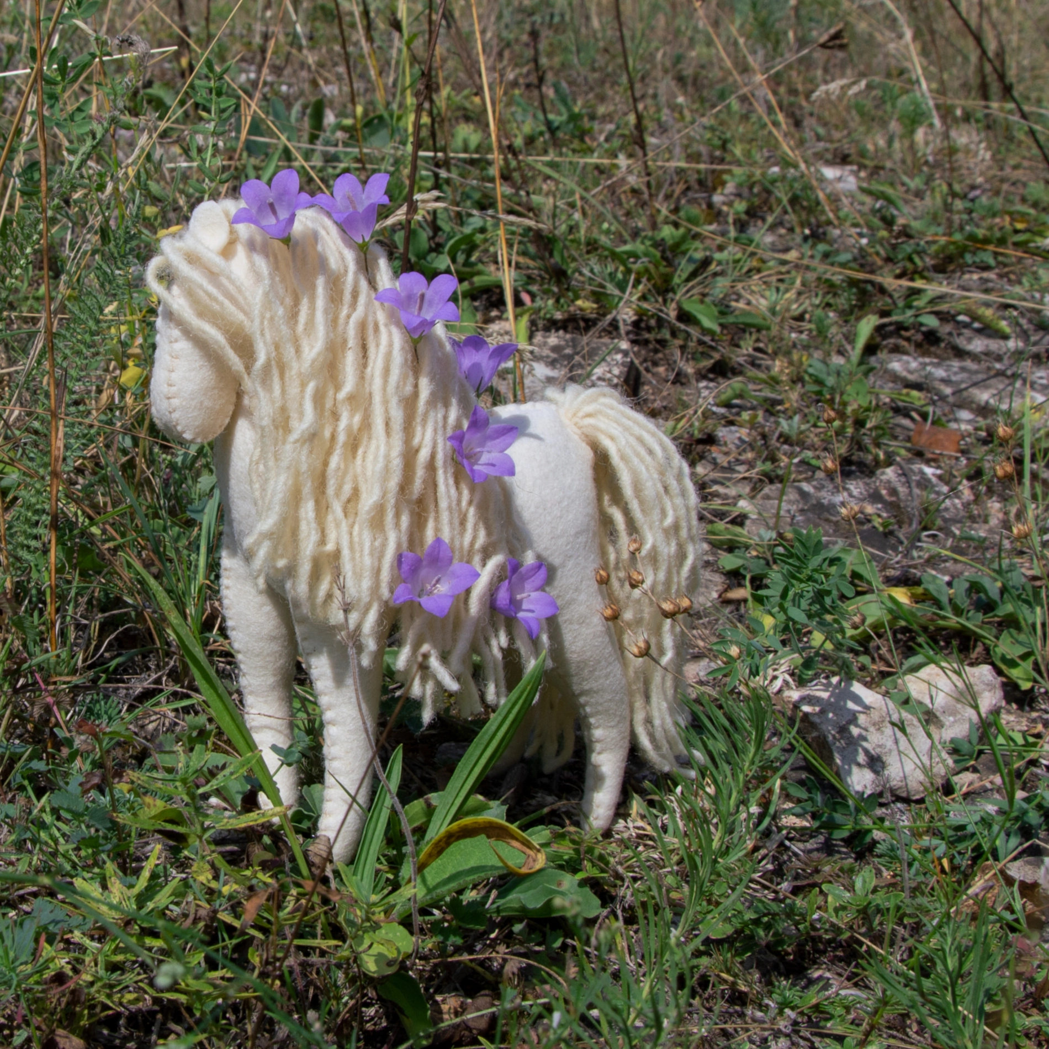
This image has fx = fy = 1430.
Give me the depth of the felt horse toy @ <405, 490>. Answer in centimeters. 39 centimeters
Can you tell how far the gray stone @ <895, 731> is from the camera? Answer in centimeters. 51 centimeters
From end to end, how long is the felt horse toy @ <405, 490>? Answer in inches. 8 inches
